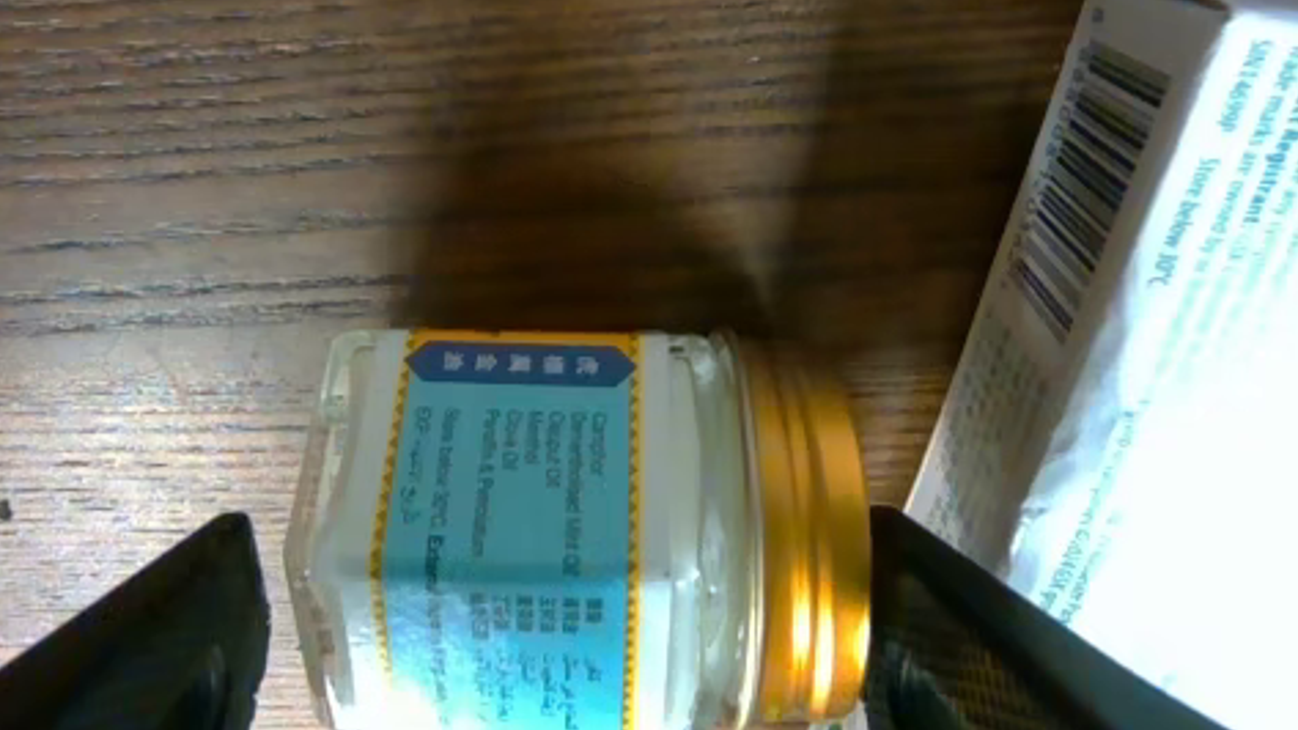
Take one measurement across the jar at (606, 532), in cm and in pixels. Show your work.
Physical span ≈ 5.3 cm
Opposite edges: (289, 532), (865, 532)
Apparent span = 865 − 289 = 576 px
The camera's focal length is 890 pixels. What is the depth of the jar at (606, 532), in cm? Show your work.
Distance from the camera = focal length × physical span / apparent span = 890 × 5.3 / 576 = 8.2 cm
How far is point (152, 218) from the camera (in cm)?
10.8
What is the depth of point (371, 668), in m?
0.079
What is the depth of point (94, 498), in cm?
12.6
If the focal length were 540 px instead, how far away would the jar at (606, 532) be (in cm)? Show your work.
Distance from the camera = focal length × physical span / apparent span = 540 × 5.3 / 576 = 5.0 cm
